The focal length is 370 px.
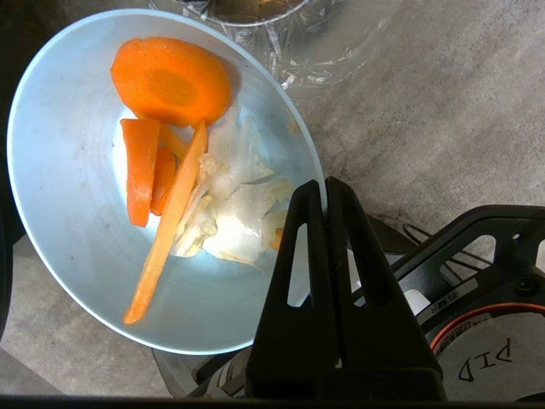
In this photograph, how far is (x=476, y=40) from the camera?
594 mm

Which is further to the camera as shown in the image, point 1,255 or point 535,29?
point 535,29

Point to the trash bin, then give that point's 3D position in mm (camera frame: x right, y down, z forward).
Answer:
(292, 34), at (35, -296, 637)

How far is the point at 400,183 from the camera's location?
704mm

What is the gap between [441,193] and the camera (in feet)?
2.29

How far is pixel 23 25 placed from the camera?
0.67 metres

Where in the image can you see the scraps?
(172, 165)

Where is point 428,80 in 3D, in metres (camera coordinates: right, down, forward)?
(0.277, -0.218, 0.628)

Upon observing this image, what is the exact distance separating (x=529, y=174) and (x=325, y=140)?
1.288ft

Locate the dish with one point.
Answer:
[71,182]

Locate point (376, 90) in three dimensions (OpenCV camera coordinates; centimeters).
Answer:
(18.9, -20.4, 64.8)

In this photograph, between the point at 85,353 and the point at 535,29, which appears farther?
the point at 85,353

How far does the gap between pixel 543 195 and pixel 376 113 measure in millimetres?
364

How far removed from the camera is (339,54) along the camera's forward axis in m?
0.64

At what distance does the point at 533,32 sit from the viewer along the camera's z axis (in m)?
0.58

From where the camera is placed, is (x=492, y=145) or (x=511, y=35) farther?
(x=492, y=145)

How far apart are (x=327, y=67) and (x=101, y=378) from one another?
1.03 m

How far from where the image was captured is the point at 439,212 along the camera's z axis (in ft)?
2.34

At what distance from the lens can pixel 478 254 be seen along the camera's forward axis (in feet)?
2.11

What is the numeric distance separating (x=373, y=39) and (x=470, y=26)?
0.521ft
